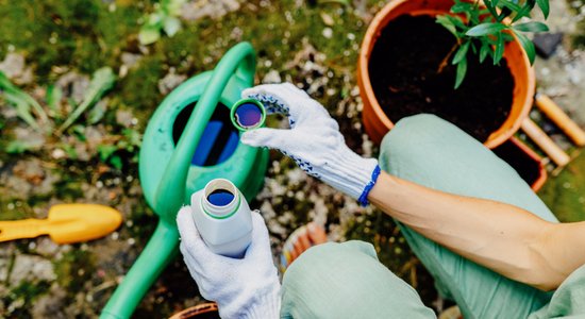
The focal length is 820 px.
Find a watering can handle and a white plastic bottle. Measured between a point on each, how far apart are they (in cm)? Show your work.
Watering can handle: at (198, 123), depth ≈ 100.6 cm
White plastic bottle: at (222, 218), depth ≈ 94.7 cm
Difference in the image plane ≈ 11.7 cm
Depth difference = 100.6 - 94.7 = 5.9 cm
Total distance = sqrt(difference in the image plane^2 + depth difference^2) = sqrt(11.7^2 + 5.9^2) = 13.1 cm
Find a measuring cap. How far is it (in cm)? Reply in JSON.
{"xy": [248, 114], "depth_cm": 106.6}
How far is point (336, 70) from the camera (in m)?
1.396
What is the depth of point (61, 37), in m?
1.389
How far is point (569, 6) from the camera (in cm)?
142.2
